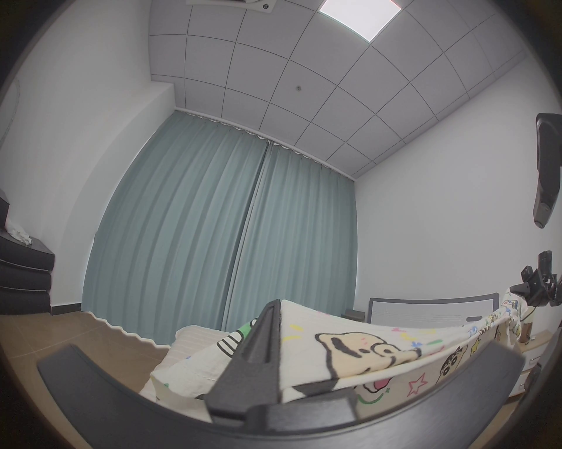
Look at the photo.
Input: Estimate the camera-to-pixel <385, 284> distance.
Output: 157 cm
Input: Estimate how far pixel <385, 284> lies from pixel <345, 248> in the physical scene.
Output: 75 cm
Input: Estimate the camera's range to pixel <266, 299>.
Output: 151 cm
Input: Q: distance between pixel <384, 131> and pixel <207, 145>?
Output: 241 cm
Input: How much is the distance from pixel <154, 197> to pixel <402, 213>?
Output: 294 cm
